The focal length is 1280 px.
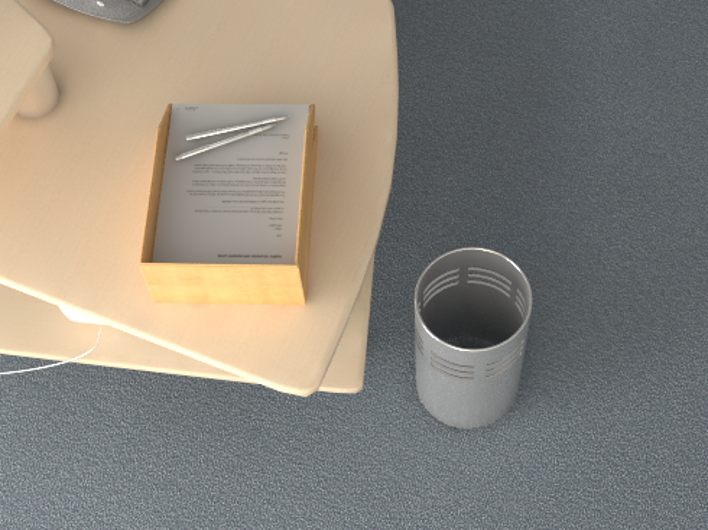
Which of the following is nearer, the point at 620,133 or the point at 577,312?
the point at 577,312

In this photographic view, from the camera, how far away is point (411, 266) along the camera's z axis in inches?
107

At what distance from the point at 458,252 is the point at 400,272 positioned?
0.41 meters

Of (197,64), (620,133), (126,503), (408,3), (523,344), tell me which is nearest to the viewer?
(197,64)

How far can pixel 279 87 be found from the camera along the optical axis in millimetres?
2065

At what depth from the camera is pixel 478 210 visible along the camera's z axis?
9.15ft

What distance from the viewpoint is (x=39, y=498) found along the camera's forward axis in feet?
8.27

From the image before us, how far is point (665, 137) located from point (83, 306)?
4.88ft

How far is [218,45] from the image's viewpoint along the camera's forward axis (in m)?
2.11

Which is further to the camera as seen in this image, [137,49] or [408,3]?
[408,3]

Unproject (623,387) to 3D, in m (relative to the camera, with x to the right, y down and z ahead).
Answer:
(0.54, 0.25, 2.57)

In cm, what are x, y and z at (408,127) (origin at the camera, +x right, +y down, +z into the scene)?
(12, -31, 290)

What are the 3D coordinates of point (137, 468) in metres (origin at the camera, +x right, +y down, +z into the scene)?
(-0.43, 0.41, 2.54)

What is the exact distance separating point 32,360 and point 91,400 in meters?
0.16

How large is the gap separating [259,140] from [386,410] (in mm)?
830

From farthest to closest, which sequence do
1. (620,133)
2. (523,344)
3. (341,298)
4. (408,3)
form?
(408,3), (620,133), (523,344), (341,298)

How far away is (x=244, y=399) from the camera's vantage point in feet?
8.53

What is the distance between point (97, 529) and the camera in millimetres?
2483

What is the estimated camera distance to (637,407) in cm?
255

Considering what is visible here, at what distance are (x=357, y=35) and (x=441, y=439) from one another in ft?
2.80

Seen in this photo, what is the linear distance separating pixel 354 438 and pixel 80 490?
0.56m

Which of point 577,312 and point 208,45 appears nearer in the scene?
point 208,45

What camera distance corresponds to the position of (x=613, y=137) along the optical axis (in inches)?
113
